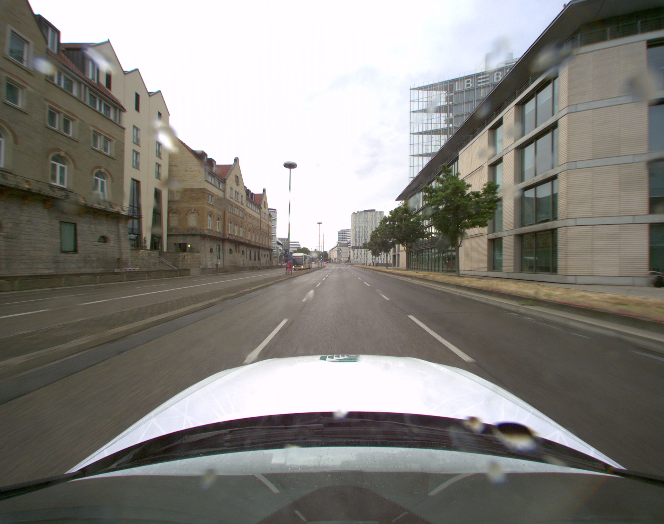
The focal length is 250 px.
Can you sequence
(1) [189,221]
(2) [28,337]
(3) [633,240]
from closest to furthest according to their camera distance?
(2) [28,337] → (3) [633,240] → (1) [189,221]

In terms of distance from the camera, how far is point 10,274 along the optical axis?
1496cm

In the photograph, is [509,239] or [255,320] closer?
[255,320]

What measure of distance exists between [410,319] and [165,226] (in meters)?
41.0

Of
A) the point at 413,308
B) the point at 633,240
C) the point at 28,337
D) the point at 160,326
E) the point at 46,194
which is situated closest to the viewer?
the point at 28,337

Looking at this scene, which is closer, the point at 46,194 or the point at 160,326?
the point at 160,326

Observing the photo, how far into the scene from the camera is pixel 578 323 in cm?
545

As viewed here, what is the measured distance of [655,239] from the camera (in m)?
15.1

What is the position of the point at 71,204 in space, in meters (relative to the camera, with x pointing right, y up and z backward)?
(-19.65, 4.11, -18.42)

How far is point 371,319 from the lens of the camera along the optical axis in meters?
6.61

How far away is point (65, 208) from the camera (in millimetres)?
18584

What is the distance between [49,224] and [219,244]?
25.9 m

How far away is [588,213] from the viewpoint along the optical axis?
15772 millimetres

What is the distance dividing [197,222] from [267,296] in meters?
33.3

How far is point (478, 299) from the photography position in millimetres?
9308

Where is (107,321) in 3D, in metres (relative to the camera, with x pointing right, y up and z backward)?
(-5.40, -1.42, -5.87)

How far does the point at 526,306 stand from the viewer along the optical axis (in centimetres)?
718

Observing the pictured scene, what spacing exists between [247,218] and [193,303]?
51.0 meters

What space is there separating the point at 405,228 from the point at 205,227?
30.0 meters

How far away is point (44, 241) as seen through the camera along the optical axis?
1686 centimetres

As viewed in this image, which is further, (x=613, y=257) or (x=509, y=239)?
(x=509, y=239)

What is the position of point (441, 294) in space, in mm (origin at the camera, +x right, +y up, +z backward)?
(4847, -1564, -11449)

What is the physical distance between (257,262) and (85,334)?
59313mm
